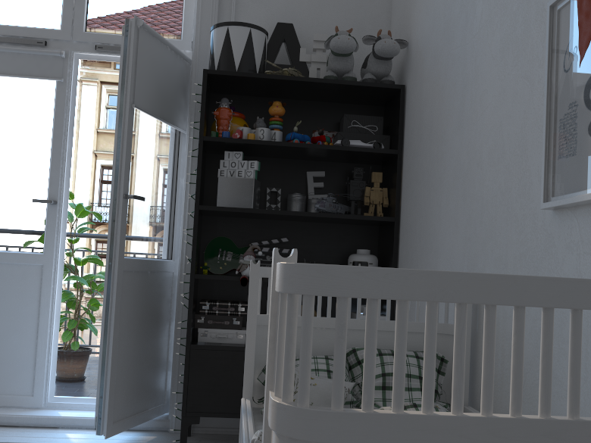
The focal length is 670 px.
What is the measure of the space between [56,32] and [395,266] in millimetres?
2085

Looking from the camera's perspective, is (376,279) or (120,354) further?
(120,354)

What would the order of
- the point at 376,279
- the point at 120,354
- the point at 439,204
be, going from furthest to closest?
the point at 120,354 > the point at 439,204 > the point at 376,279

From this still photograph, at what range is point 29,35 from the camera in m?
3.44

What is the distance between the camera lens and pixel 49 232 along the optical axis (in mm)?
3377

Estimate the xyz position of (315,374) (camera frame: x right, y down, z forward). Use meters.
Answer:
(0.06, 0.43, 1.86)

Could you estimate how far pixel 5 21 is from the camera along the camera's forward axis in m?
3.45

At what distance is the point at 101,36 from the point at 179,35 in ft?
1.30

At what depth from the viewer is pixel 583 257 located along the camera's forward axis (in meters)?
1.41

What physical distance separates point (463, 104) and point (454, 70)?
18cm

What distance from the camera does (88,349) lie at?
174 inches

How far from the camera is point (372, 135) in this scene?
318 cm

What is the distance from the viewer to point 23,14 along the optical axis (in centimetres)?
346

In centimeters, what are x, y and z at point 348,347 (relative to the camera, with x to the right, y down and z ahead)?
(16, 39, 206)

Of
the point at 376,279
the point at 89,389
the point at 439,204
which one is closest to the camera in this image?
the point at 376,279

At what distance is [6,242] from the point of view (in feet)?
11.1

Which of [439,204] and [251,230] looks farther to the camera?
[251,230]

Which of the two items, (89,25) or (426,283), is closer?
(426,283)

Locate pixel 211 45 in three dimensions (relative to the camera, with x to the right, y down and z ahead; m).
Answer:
(-0.39, -0.81, 3.13)

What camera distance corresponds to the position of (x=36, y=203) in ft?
11.1

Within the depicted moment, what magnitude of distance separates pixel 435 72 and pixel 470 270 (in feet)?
2.97

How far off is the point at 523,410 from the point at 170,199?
2141mm

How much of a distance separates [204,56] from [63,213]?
1.07 m
